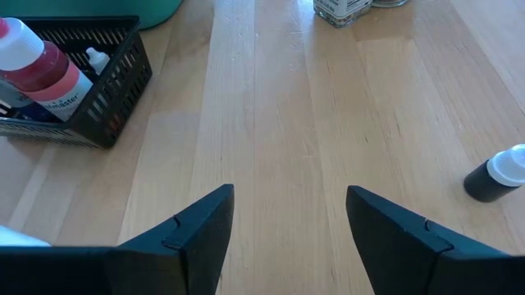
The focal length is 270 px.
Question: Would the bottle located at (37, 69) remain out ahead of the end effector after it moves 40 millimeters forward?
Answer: Yes.

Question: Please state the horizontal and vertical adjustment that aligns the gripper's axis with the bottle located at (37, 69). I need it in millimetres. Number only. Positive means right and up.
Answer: -155, 47

